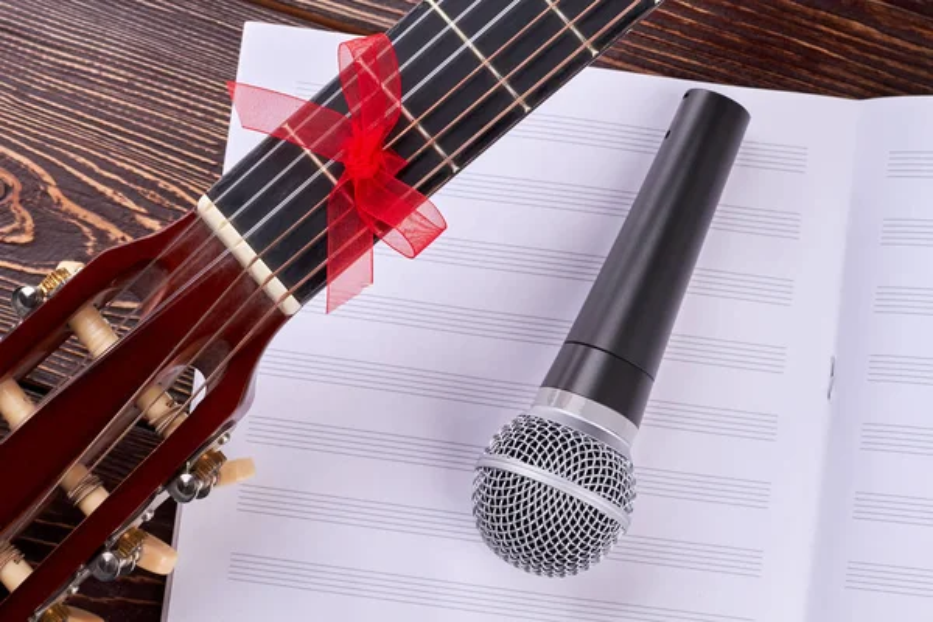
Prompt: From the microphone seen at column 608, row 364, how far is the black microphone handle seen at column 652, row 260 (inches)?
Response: 1.6 in

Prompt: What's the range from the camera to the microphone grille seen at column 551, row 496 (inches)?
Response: 21.4 in

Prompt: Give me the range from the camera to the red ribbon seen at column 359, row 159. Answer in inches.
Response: 20.0 in

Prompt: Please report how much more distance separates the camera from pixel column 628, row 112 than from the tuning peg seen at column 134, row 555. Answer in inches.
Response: 4.2 in

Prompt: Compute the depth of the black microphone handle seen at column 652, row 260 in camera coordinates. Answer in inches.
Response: 22.7 in

